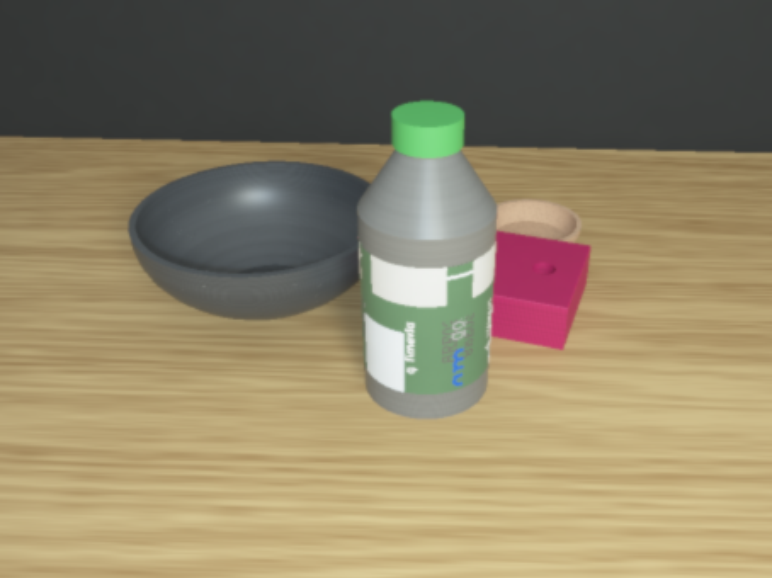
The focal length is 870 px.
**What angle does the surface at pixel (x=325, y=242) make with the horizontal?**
38 deg.

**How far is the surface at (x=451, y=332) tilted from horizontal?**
90 deg.

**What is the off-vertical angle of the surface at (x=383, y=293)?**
0 deg.

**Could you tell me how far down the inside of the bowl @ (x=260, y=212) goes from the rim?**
0.049 meters.

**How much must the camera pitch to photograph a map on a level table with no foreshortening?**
58 deg.

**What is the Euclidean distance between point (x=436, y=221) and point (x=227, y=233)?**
0.211 meters.

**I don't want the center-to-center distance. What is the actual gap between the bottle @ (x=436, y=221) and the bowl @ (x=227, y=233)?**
0.022 meters.

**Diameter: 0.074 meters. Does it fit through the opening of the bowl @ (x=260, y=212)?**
Yes.

